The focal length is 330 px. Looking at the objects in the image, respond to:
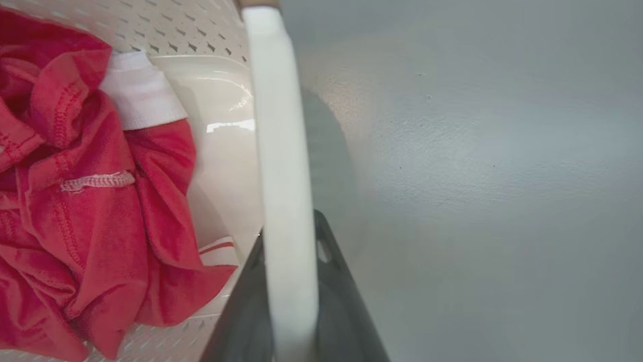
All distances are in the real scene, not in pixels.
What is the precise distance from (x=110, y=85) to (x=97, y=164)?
1.76 inches

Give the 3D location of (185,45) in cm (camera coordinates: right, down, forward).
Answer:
(-7.3, -7.3, 18.2)

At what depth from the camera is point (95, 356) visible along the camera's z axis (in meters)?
0.192

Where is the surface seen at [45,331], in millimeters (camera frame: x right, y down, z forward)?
(-169, 91, 183)

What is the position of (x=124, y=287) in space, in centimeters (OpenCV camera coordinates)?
(-10.7, 5.7, 16.9)

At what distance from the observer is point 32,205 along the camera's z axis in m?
0.150

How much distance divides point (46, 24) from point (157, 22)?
0.177 ft

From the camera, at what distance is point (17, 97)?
0.151 m

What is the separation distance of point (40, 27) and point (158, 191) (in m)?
0.096

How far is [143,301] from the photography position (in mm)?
182

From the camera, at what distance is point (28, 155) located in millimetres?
152

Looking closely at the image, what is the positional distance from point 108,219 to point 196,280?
0.061 m

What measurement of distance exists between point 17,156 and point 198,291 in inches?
4.48

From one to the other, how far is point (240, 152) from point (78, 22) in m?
0.102

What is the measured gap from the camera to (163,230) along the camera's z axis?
17.2 cm

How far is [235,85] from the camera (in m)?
0.202

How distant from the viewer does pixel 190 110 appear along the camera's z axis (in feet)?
0.647

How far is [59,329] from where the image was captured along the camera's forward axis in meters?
0.178
